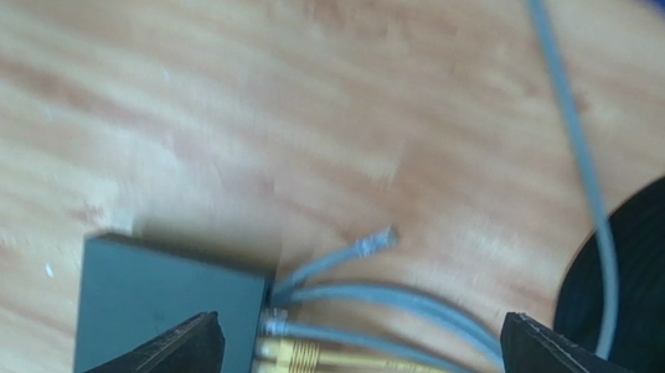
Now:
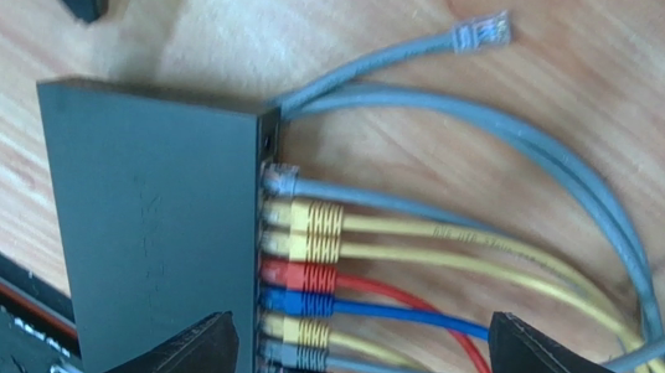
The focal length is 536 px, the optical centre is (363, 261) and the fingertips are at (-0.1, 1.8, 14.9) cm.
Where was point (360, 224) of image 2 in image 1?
[331, 358]
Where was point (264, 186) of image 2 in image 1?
[261, 326]
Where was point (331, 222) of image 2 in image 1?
[310, 356]
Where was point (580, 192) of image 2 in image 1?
[467, 336]
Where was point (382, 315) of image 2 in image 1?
out of view
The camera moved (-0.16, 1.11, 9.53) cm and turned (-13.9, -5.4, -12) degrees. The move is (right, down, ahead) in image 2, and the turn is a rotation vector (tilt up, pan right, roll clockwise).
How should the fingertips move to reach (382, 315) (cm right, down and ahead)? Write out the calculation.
Match in image 1: out of view, so can't triangulate
Estimated depth ≈ 25.3 cm
Right of the camera = (x − centre x) × depth ÷ focal length = (382 − 363) × 25.3 ÷ 536 = 0.9 cm
Down from the camera = (y − centre y) × depth ÷ focal length = (315 − 261) × 25.3 ÷ 536 = 2.5 cm
From the fingertips = (right, down, depth) − fingertips = (0.9, 2.5, 25.3) − (-0.1, 1.8, 14.9) = (1.0, 0.7, 10.4) cm
Between the fingers? no
